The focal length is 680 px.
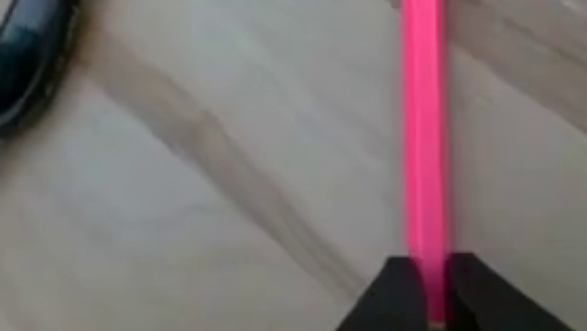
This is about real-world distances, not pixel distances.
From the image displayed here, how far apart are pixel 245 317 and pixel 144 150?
0.113 feet

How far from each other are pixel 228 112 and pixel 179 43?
0.054 feet

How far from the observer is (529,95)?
10.4 centimetres

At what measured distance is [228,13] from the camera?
0.400 feet

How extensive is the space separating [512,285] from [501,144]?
24mm

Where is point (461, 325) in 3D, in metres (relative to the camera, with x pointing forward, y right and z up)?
(0.086, 0.022, -0.021)

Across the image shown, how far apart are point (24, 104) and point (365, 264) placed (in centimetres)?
6.8

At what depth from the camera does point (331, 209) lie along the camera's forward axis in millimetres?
111

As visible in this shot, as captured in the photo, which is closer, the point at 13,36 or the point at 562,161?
the point at 562,161

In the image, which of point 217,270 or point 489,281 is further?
point 217,270

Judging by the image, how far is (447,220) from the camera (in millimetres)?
103

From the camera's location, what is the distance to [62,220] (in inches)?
4.93

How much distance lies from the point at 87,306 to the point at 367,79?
0.062 metres

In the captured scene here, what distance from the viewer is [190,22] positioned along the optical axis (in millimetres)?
124

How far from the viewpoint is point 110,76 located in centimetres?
12.7

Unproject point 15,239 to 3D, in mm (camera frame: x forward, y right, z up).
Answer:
(127, -49, -13)

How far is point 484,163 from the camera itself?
0.104 meters

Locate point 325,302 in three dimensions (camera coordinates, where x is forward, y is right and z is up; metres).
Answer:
(0.108, 0.005, -0.022)

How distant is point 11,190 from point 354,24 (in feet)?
0.227

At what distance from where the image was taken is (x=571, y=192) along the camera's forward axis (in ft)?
0.327
